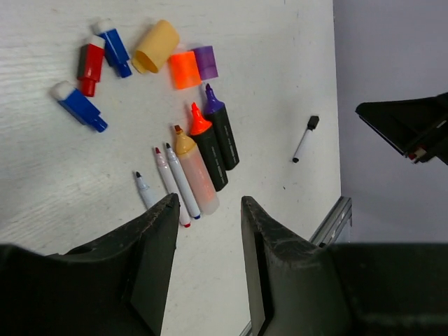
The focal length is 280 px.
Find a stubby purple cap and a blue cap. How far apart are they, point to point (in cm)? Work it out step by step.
Stubby purple cap: at (204, 55), depth ≈ 26.3 cm
Blue cap: at (71, 98), depth ≈ 17.8 cm
Gap across the image ≈ 10.4 cm
Depth gap = 26.3 - 17.8 = 8.5 cm
Distance = sqrt(gap across the image^2 + depth gap^2) = sqrt(10.4^2 + 8.5^2) = 13.4 cm
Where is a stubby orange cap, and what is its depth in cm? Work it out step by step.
Location: (183, 63)
Edges: (181, 53), (188, 87)
Apparent span = sqrt((188 - 181)^2 + (87 - 53)^2) = 35 px
Actual span ≈ 2.9 cm
Depth = focal length * actual span / apparent span = 280 * 2.9 / 35 = 23.2 cm
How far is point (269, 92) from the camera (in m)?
0.383
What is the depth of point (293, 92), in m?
0.440
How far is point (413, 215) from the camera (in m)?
0.649
